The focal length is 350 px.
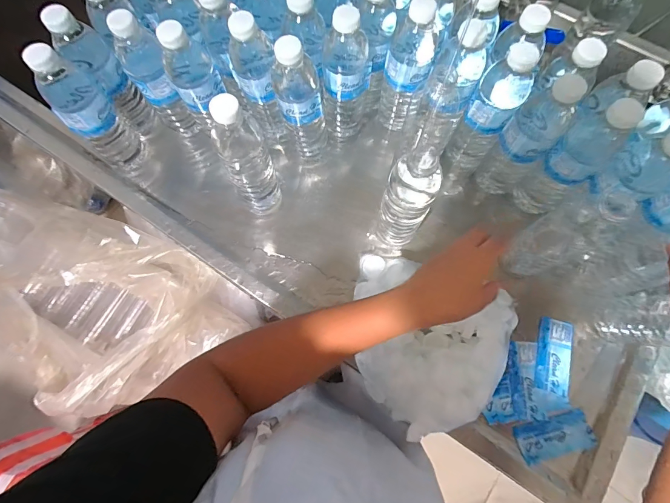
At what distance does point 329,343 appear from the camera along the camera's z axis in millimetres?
338

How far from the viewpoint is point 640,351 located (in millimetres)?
488

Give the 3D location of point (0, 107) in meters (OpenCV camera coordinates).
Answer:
(-0.559, -0.240, 0.587)

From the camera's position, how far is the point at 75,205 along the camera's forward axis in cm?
134.2

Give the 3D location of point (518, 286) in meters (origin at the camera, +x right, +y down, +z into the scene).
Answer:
(0.326, 0.063, 0.623)

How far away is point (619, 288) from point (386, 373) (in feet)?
1.25

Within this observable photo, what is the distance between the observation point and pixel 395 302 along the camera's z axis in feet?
1.13

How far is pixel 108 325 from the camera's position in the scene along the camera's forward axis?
90.5 cm

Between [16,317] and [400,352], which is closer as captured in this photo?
[400,352]

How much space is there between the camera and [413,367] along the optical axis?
1.341ft

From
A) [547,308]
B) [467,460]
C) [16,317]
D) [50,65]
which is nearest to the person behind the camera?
[50,65]

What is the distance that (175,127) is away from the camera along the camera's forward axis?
1.902 ft

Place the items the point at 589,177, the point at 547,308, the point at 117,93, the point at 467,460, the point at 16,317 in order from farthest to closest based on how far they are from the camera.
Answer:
the point at 467,460 → the point at 16,317 → the point at 547,308 → the point at 117,93 → the point at 589,177

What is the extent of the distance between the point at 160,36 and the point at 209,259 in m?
0.29

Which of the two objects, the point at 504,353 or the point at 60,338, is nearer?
the point at 504,353

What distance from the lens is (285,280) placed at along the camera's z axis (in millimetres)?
515

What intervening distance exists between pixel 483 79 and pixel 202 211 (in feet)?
1.45

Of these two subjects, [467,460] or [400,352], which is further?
[467,460]

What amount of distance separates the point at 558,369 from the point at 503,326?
0.372 ft

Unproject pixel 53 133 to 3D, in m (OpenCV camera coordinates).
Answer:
(-0.484, -0.202, 0.604)

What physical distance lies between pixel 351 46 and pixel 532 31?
212 millimetres

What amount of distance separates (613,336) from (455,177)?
1.031ft

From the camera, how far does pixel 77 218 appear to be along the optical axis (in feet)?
2.65
